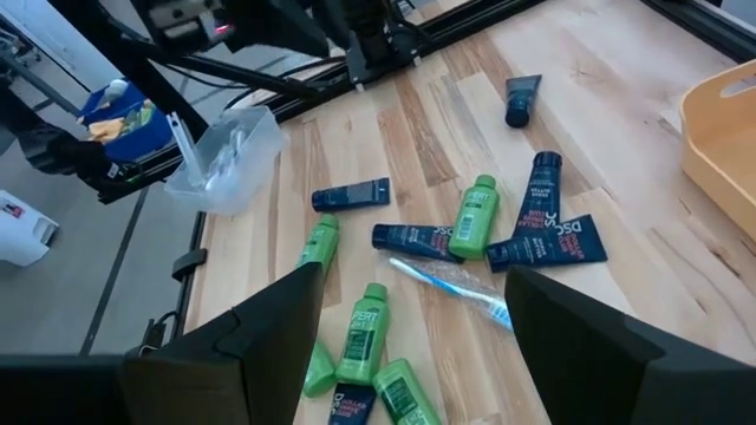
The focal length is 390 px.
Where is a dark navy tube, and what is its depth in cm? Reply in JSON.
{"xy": [568, 243], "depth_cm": 35.8}
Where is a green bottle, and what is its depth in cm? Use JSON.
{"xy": [468, 242], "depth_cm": 38.8}
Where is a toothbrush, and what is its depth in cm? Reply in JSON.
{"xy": [455, 288], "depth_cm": 38.6}
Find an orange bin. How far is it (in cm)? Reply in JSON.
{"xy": [717, 110], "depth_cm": 34.3}
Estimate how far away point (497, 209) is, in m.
0.426
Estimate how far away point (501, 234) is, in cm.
40.7
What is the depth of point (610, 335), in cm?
6.6
